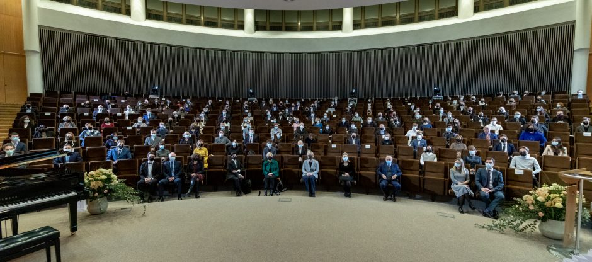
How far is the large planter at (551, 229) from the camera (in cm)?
368.9
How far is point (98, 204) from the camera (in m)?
4.46
